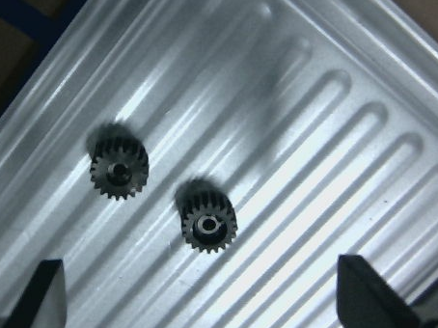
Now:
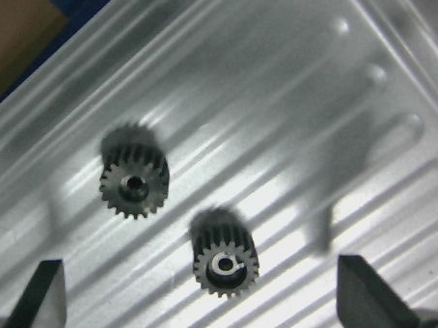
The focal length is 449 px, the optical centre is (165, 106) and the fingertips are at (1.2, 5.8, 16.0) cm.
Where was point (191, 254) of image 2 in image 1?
[180, 222]
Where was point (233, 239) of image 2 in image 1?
[211, 202]
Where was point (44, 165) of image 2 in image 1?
[42, 169]
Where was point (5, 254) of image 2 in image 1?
[23, 251]
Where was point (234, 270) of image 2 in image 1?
[217, 228]
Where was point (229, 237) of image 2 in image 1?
[207, 201]
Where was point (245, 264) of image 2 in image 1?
[224, 221]
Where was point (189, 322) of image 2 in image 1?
[191, 282]
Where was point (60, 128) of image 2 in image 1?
[50, 136]
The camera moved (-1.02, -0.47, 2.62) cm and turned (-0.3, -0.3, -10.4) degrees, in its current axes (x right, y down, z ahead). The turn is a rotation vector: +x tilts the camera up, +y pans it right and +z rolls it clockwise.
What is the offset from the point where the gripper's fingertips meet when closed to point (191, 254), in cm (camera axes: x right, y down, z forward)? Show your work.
Match in image 1: (180, 222)
Lens distortion: small
Without the rotation = (180, 222) rotated by (0.3, 0.3, 10.4) degrees = (161, 221)
Disparity in y = 221 - 254 = -33 px
Pixels from centre = 221 - 106 = 115 px
Depth = (focal length · move down - pixels from centre · move ahead) / disparity = (449 · (-0.47) - 115 · 2.62) / (-33) = (-211.03 - 301.3) / (-33) = -512.33 / (-33) = 15.5 cm
Right of the camera = (x - centre x) · depth / focal length = (191 - 165) · 15.5 / 449 = 0.9 cm
Down from the camera = (y - centre y) · depth / focal length = (254 - 106) · 15.5 / 449 = 5.1 cm
Offset = (right, down, depth) - fingertips = (0.9, 5.1, 15.5) - (1.2, 5.8, 16.0) = (-0.3, -0.7, -0.5) cm
Would the fingertips close on that exact spot? yes
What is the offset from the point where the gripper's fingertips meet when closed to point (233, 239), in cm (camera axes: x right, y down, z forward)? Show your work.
Match in image 1: (211, 202)
Lens distortion: small
Without the rotation = (211, 202) rotated by (0.3, 0.3, 10.4) degrees = (195, 207)
Disparity in x = 195 - 233 = -38 px
Pixels from centre = 195 - 165 = 30 px
Depth = (focal length · move right - pixels from centre · move ahead) / disparity = (449 · (-1.02) - 30 · 2.62) / (-38) = (-457.98 - 78.6) / (-38) = -536.58 / (-38) = 14.1 cm
Right of the camera = (x - centre x) · depth / focal length = (233 - 165) · 14.1 / 449 = 2.1 cm
Down from the camera = (y - centre y) · depth / focal length = (239 - 106) · 14.1 / 449 = 4.2 cm
Offset = (right, down, depth) - fingertips = (2.1, 4.2, 14.1) - (1.2, 5.8, 16.0) = (0.9, -1.6, -1.9) cm
Would the fingertips close on that exact spot? maybe
